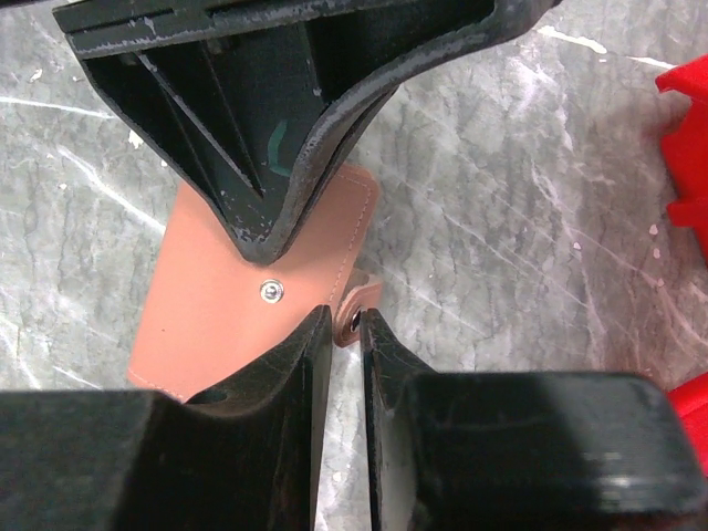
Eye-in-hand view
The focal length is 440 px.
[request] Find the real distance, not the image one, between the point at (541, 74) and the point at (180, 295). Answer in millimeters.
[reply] 173 mm
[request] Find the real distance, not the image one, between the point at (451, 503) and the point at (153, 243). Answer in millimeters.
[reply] 184 mm
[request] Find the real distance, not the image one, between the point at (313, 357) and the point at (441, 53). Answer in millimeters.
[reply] 69 mm
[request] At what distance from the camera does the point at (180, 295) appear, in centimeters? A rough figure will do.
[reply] Looks like 16 cm.
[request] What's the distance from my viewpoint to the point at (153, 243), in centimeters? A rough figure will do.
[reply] 18 cm.
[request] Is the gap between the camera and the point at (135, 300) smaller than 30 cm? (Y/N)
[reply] Y.
